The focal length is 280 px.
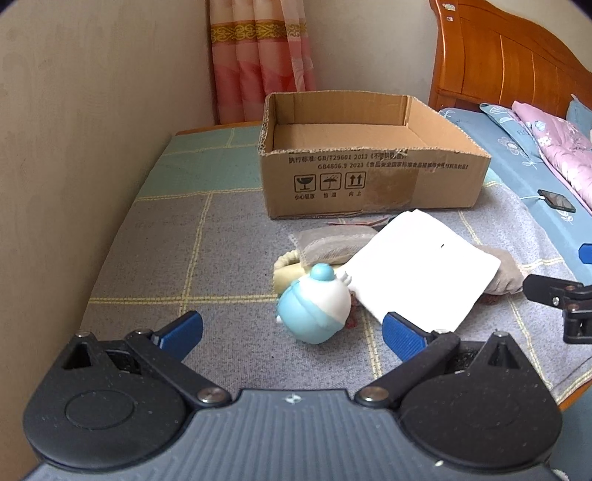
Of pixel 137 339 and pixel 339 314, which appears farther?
pixel 339 314

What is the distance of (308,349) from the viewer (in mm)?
187

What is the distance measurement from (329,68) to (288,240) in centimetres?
111.0

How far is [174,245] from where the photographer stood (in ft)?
0.86

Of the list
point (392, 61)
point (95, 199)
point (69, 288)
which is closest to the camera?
point (69, 288)

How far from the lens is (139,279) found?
23.4 centimetres

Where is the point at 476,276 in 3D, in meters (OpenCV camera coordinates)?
(0.143, 0.021, 0.179)

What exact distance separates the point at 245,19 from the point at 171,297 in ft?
2.61

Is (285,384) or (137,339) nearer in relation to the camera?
(137,339)

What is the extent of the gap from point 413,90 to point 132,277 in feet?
4.56

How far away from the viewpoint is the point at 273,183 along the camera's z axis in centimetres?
24.8

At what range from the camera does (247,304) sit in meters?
0.21

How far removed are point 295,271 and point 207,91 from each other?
72.5 cm

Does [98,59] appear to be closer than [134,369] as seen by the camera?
No

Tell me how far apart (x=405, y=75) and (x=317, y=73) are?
16.80 inches

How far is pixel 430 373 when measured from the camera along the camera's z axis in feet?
0.23

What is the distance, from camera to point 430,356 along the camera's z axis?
0.08 m

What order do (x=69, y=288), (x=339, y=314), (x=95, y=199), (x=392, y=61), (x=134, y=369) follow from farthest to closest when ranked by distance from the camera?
(x=392, y=61)
(x=95, y=199)
(x=69, y=288)
(x=339, y=314)
(x=134, y=369)

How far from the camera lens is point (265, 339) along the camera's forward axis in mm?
194

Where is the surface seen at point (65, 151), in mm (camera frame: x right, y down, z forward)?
(-227, -97, 193)

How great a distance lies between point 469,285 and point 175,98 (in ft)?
1.90

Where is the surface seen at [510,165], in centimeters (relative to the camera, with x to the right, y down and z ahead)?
(68.3, -26.1, 63.0)

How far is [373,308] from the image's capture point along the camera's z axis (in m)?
0.18
